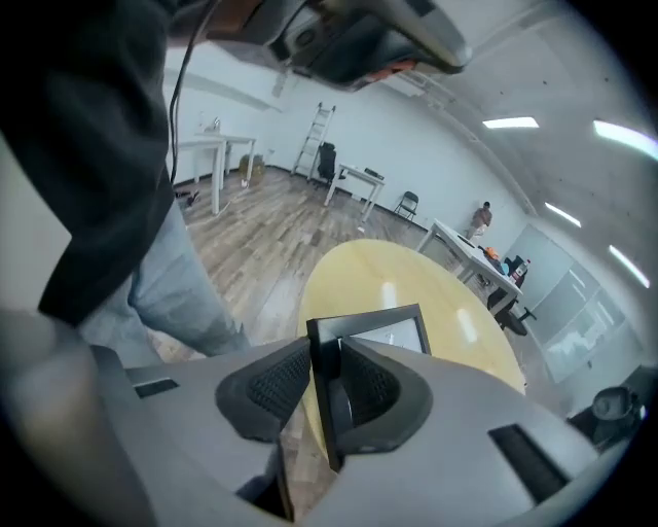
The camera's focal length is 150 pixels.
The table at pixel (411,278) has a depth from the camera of 0.35 m.
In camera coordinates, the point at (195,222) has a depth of 1.26 m.
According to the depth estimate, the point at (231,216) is 1.53 m from the camera.
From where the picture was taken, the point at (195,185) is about 1.77 m away.
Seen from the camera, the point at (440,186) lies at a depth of 3.48 m.
